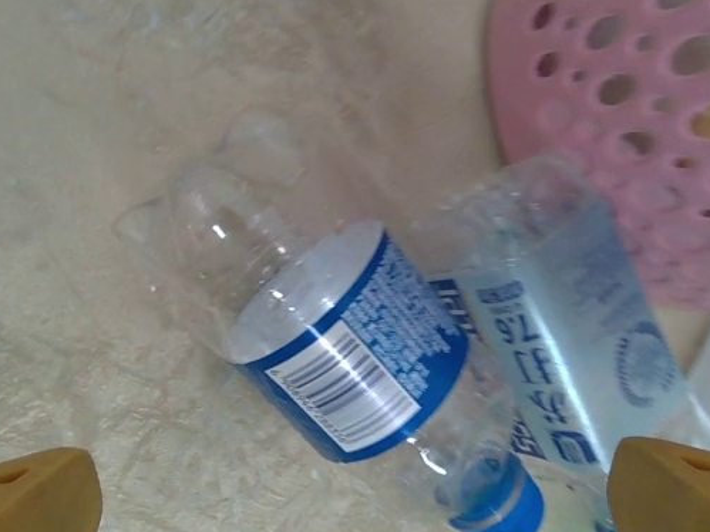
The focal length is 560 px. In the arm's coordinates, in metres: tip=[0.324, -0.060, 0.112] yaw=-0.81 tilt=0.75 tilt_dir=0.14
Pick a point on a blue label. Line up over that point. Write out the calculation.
Blue label: pixel (357, 383)
Where the gripper would land: (207, 407)
Offset right in the picture ≈ 0.022 m
Offset up in the picture ≈ 0.011 m
Picture right, in the arm's axes = (cos(yaw), sin(yaw)) = (cos(-0.81), sin(-0.81)) = (0.689, -0.724)
Picture up, in the arm's axes = (-sin(yaw), cos(yaw)) = (0.724, 0.689)
Move = offset right · picture right + offset up · picture up = 0.022 · (0.689, -0.724) + 0.011 · (0.724, 0.689) = (0.023, -0.008) m
New position = tip + move = (0.324, -0.060) + (0.023, -0.008) = (0.347, -0.068) m
Length of the move = √(0.023² + (-0.008)²) = 0.024 m
Already lined up (within 0.02 m)? 0.024 ≥ 0.02, so no
